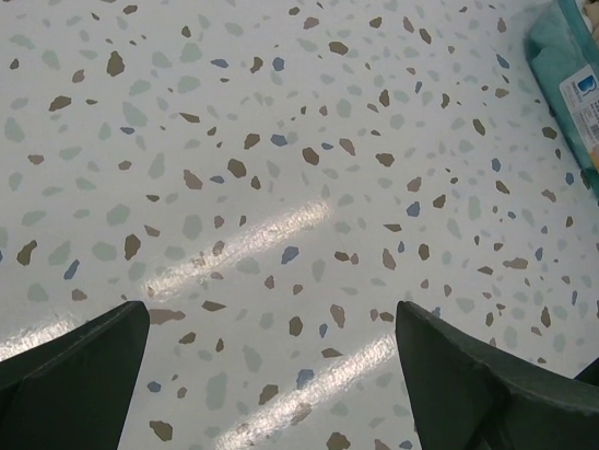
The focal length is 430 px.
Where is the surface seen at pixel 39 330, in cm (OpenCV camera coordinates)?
(-18.6, 7.5, 29.7)

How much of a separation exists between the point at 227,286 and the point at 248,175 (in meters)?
0.10

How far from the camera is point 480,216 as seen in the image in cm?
43.6

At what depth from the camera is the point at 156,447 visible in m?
0.30

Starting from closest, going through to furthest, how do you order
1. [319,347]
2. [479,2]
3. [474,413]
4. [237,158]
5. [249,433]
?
[474,413] → [249,433] → [319,347] → [237,158] → [479,2]

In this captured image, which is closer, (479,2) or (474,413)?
(474,413)

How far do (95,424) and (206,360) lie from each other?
22.6cm

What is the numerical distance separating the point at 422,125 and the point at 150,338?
33.3cm

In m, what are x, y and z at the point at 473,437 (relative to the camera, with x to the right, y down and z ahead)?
(0.036, 0.043, 0.086)

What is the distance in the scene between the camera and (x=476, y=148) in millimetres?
459

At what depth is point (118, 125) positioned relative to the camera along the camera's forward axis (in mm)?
355

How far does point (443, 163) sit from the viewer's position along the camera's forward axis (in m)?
0.44

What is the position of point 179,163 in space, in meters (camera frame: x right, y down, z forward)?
(-0.102, -0.052, 0.361)

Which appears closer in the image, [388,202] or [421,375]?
[421,375]

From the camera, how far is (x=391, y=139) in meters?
0.43

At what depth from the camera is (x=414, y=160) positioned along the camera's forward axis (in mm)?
432

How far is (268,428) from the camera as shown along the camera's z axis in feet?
1.06

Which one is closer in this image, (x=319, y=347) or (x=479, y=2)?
(x=319, y=347)

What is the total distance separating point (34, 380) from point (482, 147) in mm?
470

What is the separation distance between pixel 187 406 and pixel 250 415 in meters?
0.05

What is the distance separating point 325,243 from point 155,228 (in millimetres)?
144

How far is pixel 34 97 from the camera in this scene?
0.34 meters

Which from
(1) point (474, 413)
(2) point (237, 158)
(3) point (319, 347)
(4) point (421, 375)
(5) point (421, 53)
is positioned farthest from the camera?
(5) point (421, 53)
